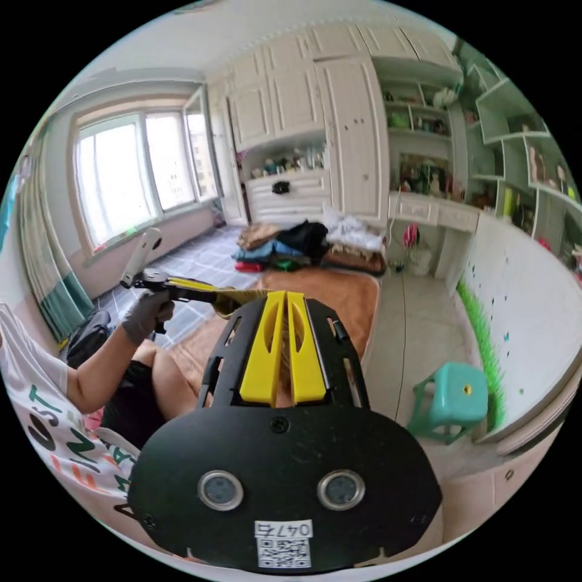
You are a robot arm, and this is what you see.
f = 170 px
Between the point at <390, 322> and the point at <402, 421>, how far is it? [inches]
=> about 32.8 in
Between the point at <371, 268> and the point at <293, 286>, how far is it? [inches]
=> about 18.5 in
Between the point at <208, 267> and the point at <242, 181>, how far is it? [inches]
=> about 50.6 in
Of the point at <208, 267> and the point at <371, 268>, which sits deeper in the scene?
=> the point at <208, 267>
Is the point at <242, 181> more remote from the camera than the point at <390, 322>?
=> yes
